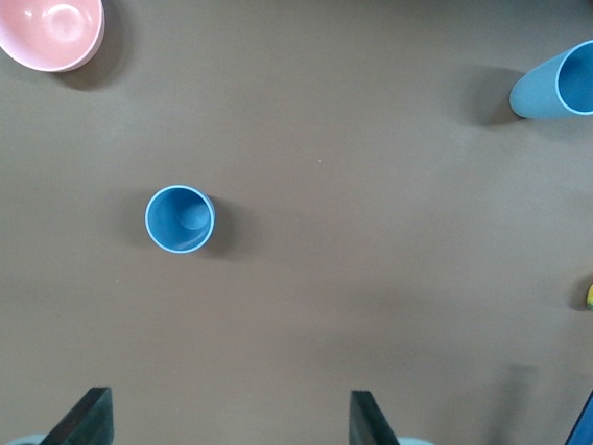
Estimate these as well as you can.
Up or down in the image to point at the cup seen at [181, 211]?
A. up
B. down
A
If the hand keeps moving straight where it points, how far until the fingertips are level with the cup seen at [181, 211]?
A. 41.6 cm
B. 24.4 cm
A
